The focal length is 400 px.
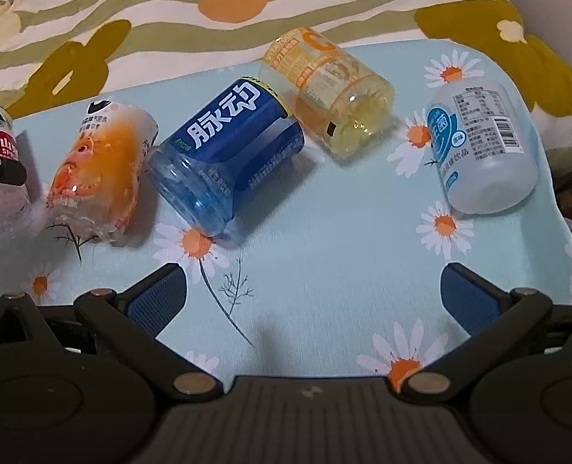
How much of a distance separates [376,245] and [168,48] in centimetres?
48.6

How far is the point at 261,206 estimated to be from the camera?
0.262 m

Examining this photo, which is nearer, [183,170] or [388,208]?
[183,170]

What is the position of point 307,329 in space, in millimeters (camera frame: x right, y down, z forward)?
(12, 57, 229)

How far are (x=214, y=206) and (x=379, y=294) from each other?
0.357ft

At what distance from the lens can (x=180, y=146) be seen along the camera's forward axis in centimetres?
21.3

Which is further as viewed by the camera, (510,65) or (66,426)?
(510,65)

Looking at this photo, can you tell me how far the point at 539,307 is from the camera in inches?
3.01

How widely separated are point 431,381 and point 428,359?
0.173 meters

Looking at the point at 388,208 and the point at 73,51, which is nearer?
the point at 388,208

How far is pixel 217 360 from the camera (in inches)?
8.88

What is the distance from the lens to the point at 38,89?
0.607 meters

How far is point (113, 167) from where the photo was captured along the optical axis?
0.751 ft

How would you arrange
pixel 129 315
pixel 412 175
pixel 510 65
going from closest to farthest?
pixel 129 315, pixel 412 175, pixel 510 65

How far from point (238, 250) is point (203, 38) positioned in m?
0.470

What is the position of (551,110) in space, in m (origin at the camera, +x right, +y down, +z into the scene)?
(0.309, -0.132, 0.374)

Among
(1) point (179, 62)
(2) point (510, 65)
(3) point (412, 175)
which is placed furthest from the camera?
(1) point (179, 62)

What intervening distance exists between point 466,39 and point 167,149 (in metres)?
0.374

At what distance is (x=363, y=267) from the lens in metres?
0.240

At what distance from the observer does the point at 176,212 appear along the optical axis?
0.267 meters

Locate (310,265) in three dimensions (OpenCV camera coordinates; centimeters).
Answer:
(1.5, 2.1, 24.4)

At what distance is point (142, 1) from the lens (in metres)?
0.595

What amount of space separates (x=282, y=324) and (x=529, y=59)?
41.1cm
